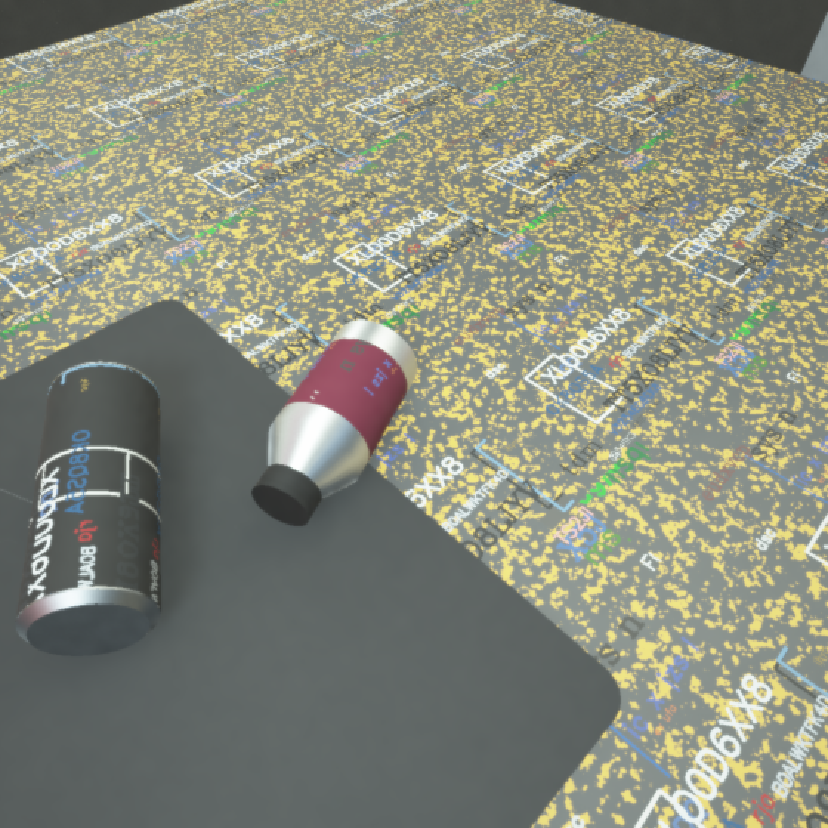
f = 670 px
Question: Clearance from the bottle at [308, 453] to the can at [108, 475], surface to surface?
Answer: 4.2 cm

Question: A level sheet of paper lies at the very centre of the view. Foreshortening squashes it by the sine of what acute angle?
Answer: 49°

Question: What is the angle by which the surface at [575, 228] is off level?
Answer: 0°

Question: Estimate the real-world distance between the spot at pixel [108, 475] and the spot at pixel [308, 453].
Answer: 8.6 cm

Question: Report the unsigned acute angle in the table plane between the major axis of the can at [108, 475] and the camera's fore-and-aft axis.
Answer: 15°

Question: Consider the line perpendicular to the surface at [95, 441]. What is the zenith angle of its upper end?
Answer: 14°

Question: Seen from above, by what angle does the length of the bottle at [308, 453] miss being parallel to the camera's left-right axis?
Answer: 68°

